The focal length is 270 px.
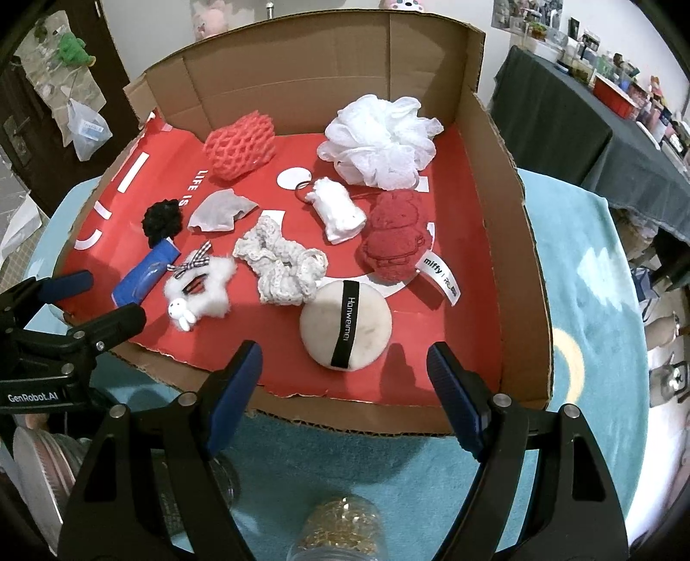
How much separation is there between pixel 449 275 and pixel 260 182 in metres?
0.18

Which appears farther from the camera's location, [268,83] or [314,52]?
[268,83]

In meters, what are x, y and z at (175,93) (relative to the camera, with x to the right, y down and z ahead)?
(-0.194, -0.210, 0.208)

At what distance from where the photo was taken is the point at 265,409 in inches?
4.13

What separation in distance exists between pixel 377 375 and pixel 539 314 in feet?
0.30

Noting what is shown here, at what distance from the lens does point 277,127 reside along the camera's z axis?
25.6 centimetres

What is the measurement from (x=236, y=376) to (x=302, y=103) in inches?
10.04

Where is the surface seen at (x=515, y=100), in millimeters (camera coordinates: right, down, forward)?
(610, -615, 633)

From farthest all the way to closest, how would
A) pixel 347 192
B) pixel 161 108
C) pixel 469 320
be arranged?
pixel 161 108
pixel 347 192
pixel 469 320

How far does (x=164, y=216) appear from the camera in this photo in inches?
7.47

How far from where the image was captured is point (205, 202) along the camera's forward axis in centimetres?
19.4

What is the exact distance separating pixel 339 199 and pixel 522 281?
5.05 inches

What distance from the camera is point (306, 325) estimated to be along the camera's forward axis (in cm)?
15.0

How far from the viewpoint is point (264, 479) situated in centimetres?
11.9

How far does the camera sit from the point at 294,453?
12.7cm

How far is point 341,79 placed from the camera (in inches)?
7.85

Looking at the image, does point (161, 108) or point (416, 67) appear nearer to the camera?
point (416, 67)
